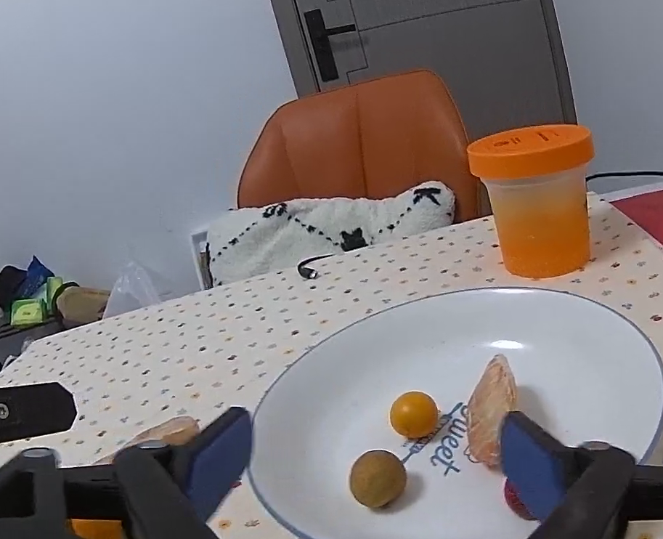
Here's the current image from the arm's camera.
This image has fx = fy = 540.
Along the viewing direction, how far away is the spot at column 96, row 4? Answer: 154.7 centimeters
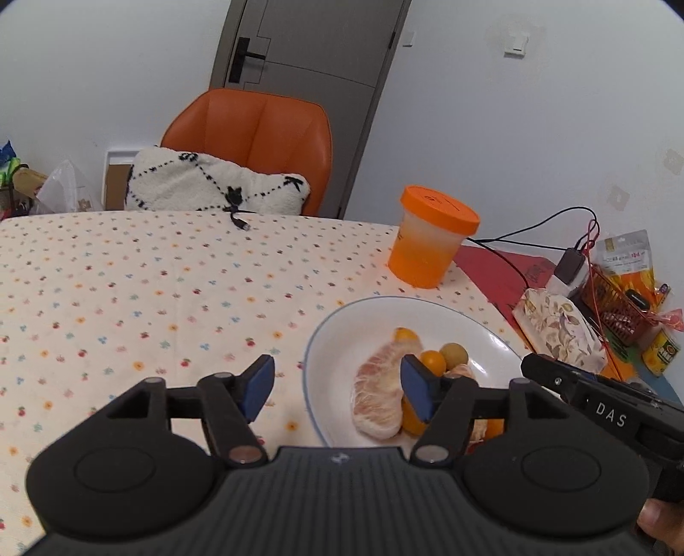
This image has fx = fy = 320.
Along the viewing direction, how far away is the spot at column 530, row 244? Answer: 80.8 centimeters
